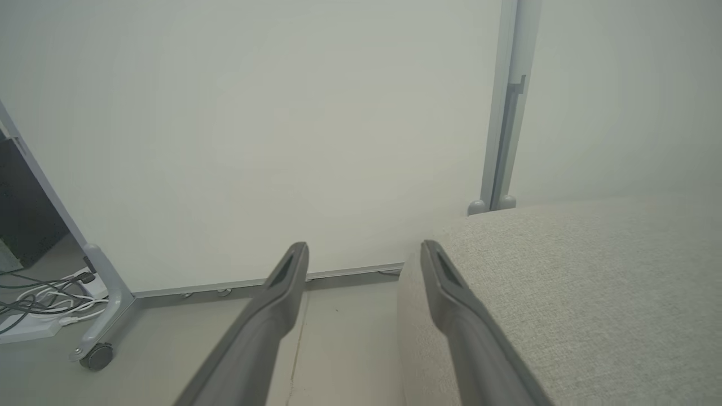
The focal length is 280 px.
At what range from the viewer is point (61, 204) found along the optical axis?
59.6 centimetres

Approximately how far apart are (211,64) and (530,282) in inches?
23.47

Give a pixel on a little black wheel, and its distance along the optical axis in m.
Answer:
(96, 356), 0.612 m

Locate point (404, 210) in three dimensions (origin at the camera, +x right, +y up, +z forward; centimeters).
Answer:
(10.3, 4.0, 67.2)

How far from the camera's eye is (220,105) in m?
0.523

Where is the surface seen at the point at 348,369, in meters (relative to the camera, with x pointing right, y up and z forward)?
(-0.028, -0.303, 0.582)

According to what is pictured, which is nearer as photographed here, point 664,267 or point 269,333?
point 269,333

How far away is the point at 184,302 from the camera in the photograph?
0.805 metres

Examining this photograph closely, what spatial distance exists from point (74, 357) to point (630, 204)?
1.074m

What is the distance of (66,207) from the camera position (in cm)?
60.0

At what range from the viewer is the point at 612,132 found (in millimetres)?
601

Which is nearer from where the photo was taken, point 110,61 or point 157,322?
point 110,61

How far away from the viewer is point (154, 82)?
0.493m

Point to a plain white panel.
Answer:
(253,141)

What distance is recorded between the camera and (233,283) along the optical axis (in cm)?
74.6

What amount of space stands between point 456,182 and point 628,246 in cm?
40.0

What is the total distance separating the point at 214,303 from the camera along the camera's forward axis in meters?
0.790

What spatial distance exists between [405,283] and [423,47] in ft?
1.408

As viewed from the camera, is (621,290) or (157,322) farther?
(157,322)
